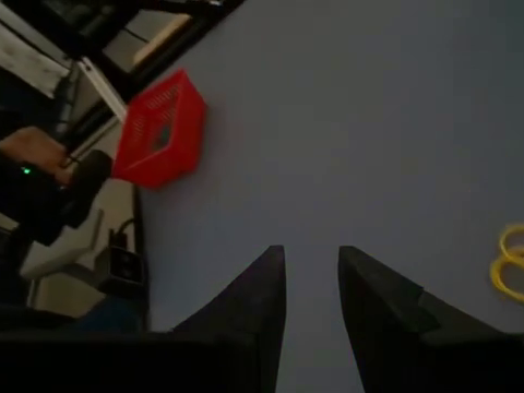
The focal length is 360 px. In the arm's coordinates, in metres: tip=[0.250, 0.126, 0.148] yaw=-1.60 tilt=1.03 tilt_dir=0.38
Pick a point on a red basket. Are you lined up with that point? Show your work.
Red basket: pixel (158, 154)
Spot straight below the gripper: (439, 340)
Gap right in the image: about -0.262 m
Gap up in the image: about 0.225 m
Image right, in the arm's axes = (cos(yaw), sin(yaw)) = (cos(-1.60), sin(-1.60)) = (-0.029, -1.000)
Image up, in the arm's axes = (-sin(yaw), cos(yaw)) = (1.000, -0.029)
Move = gap right * image right + gap up * image up = -0.262 * (-0.029, -1.000) + 0.225 * (1.000, -0.029) = (0.233, 0.255) m
Target = tip + move = (0.250, 0.126) + (0.233, 0.255) = (0.483, 0.381) m
Length of the move = sqrt(0.233^2 + 0.255^2) = 0.345 m
Lined up (within 0.02 m)? 0.345 >= 0.02, so no
